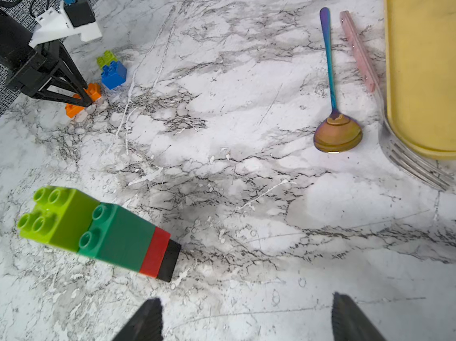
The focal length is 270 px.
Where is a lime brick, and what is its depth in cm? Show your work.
Position in the image: (58, 220)
Edge pixels: (34, 207), (87, 228)
Size in pixels = √((87 - 34)² + (228 - 207)²) = 57 px
True size ≈ 3.4 cm
Distance from the camera = focal length × true size / size in pixels = 270 × 3.4 / 57 = 16.1 cm
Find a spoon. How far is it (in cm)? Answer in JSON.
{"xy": [339, 133], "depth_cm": 22.7}
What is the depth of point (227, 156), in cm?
28.7
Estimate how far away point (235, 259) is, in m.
0.23
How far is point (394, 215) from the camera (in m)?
0.20
